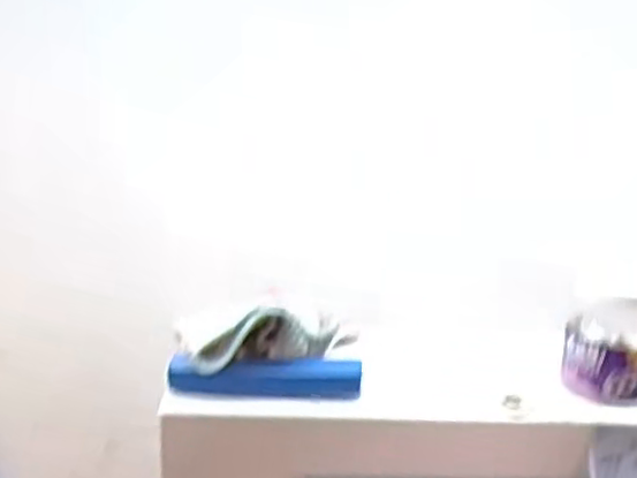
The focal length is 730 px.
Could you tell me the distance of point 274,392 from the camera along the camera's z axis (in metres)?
0.351

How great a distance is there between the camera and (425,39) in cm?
80.7

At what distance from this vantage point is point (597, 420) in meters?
0.345

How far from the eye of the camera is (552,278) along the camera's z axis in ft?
2.575

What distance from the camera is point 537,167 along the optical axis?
776 mm

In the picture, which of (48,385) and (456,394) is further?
(48,385)

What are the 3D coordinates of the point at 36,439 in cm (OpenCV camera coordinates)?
(-26.1, 18.5, 68.6)

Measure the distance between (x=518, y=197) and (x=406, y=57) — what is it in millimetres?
201

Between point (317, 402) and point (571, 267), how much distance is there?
505 mm

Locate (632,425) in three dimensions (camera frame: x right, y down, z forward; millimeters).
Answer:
(151, 90, 347)

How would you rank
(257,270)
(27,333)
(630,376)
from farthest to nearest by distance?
(257,270) > (27,333) > (630,376)

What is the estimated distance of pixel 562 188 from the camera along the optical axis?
765mm

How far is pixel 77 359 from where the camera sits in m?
0.709

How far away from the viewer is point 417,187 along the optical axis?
0.813 meters

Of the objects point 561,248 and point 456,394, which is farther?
point 561,248

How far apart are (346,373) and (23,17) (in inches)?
18.94

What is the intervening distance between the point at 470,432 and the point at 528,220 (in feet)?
1.582

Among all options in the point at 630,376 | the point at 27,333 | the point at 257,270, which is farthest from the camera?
the point at 257,270

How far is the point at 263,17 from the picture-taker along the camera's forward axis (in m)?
0.781

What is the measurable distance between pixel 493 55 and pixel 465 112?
0.068 meters

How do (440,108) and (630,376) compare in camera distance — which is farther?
(440,108)

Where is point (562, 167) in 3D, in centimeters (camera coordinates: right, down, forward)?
(26.0, -7.6, 76.8)
